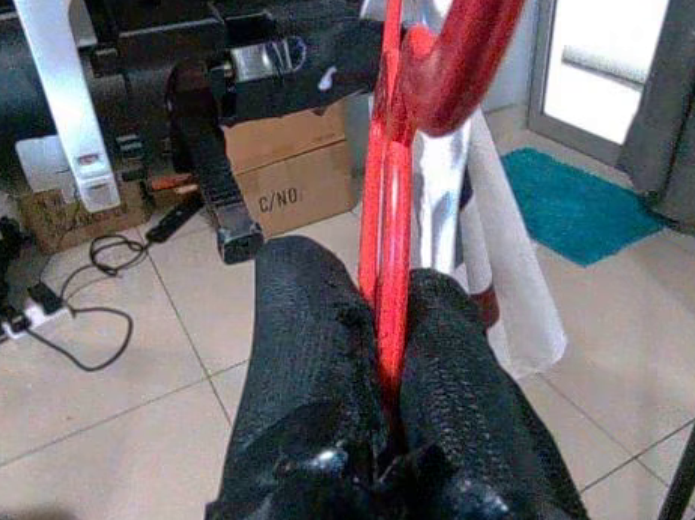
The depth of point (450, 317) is 8 cm.
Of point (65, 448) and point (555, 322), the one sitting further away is point (65, 448).
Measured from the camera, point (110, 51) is 15 cm away.
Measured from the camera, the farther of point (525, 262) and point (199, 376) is point (199, 376).
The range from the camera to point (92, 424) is 108 cm.
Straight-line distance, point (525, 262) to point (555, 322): 4 cm.
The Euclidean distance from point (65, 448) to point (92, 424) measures 6 cm.
